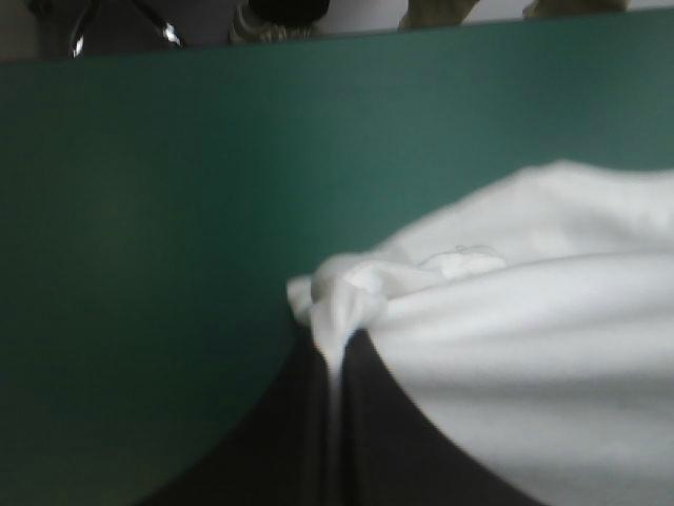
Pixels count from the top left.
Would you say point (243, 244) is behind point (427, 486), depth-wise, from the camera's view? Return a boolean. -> True
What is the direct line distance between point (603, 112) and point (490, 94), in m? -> Around 0.088m
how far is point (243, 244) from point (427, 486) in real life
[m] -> Around 0.327m
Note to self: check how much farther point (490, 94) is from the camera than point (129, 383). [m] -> Around 0.074m
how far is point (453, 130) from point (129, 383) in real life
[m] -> Around 0.298m
